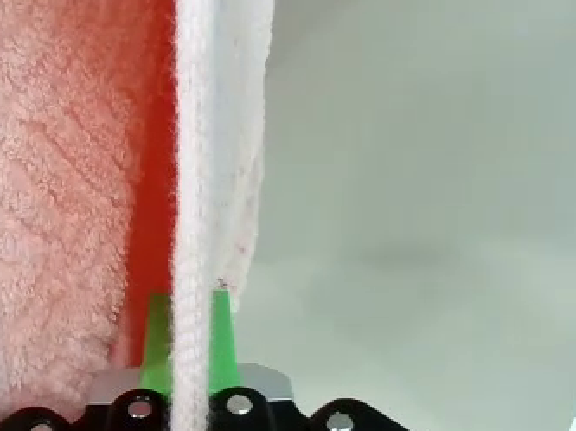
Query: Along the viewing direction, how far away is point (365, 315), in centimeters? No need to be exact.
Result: about 52 centimeters
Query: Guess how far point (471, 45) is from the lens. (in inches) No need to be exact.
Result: about 17 inches
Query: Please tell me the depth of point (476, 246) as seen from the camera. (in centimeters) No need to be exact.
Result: about 49 centimeters
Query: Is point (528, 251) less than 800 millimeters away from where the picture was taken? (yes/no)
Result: yes
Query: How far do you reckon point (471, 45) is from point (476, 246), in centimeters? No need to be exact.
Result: about 16 centimeters
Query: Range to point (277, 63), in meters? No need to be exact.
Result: about 0.46 meters
